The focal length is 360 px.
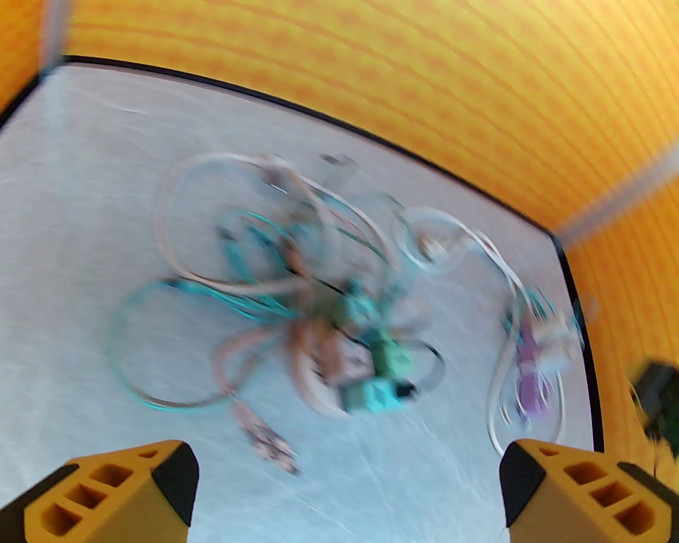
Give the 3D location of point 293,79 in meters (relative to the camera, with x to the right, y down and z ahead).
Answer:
(-0.071, -0.320, 0.483)

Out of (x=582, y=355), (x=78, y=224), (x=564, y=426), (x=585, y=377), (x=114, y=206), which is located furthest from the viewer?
(x=582, y=355)

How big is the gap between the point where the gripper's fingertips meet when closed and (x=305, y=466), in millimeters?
237

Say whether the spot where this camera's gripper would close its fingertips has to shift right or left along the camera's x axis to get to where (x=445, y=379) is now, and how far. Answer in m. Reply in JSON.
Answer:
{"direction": "right", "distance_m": 0.136}

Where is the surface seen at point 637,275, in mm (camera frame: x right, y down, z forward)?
(684, -20, 585)

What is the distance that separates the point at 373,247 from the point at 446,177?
0.932ft

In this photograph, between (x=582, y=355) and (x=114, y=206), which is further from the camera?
(x=582, y=355)

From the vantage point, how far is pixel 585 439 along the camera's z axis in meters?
0.515

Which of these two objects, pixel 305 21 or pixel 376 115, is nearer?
pixel 305 21

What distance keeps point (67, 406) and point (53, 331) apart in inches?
2.72

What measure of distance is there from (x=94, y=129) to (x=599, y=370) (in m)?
1.040

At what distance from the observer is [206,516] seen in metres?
0.233

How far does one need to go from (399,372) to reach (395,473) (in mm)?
127

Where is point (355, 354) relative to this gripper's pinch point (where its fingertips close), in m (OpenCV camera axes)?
(0.018, 0.010, 0.190)

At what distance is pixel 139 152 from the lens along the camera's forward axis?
348mm

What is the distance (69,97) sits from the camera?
323 millimetres

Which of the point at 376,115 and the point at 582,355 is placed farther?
the point at 582,355

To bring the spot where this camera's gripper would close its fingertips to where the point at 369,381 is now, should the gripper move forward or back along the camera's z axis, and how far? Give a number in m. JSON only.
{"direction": "forward", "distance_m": 0.185}

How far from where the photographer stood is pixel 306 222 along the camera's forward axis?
1.370ft

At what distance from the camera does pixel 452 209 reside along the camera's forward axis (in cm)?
57.9

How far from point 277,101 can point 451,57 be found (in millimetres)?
285

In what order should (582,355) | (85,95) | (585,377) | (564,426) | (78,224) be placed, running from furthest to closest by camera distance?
(582,355), (585,377), (564,426), (85,95), (78,224)

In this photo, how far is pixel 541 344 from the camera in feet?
1.584

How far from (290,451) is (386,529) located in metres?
0.135

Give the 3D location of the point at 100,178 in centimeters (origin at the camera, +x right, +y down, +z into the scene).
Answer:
(-26.4, -11.8, 31.1)

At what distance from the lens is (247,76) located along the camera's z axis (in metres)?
0.471

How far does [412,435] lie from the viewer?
14.09 inches
